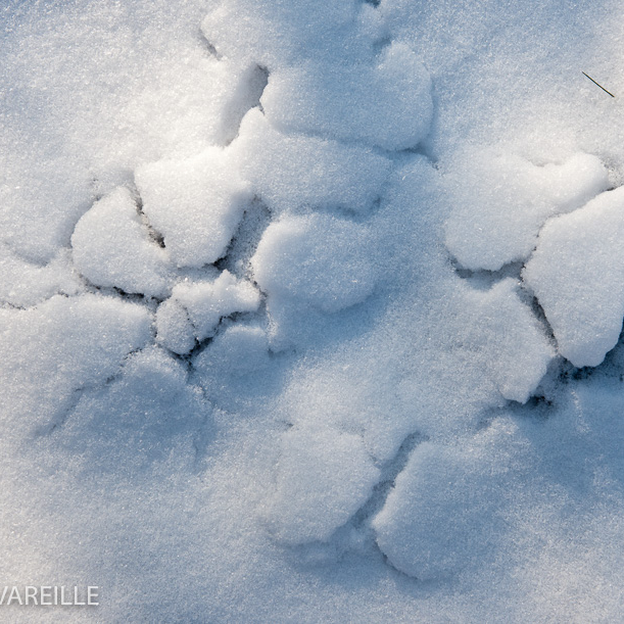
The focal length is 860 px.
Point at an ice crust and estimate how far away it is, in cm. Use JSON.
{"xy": [589, 272], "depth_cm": 34.9}
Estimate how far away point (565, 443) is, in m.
0.36
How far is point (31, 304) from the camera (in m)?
0.37
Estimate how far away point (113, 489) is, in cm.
36.3
